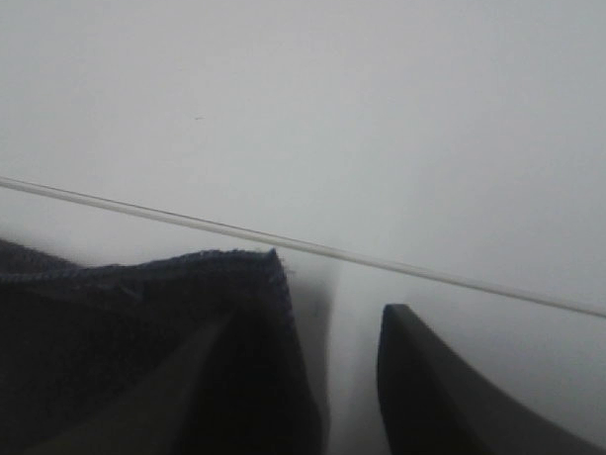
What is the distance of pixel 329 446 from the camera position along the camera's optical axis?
13.0 centimetres

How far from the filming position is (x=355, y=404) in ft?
0.439

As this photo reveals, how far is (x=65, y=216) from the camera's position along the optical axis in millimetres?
177

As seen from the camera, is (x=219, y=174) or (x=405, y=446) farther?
(x=219, y=174)

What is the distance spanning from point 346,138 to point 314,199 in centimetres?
2.8

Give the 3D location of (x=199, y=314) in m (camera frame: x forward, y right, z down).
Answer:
(0.148, -0.031, 0.026)

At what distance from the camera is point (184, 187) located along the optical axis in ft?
0.583

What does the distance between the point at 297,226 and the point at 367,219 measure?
2.4 centimetres

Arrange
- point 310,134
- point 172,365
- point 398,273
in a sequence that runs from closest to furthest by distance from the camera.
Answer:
point 172,365
point 398,273
point 310,134

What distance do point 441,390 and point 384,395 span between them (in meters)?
0.034

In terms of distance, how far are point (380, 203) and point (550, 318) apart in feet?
0.200

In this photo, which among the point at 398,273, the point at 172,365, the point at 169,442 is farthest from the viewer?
the point at 398,273

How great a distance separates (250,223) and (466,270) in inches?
2.80

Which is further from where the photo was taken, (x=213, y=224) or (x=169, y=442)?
(x=213, y=224)

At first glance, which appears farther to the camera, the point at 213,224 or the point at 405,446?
the point at 213,224

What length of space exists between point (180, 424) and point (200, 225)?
0.342 ft

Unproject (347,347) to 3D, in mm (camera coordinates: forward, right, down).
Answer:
(142, 13, 34)

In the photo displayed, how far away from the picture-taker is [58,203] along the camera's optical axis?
0.181m

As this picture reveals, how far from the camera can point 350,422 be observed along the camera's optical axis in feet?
0.433

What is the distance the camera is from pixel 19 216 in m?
0.179

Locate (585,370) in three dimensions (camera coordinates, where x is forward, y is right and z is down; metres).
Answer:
(0.133, 0.075, 0.038)

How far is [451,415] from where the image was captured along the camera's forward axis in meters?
0.074

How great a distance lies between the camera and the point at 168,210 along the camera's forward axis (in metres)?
0.174
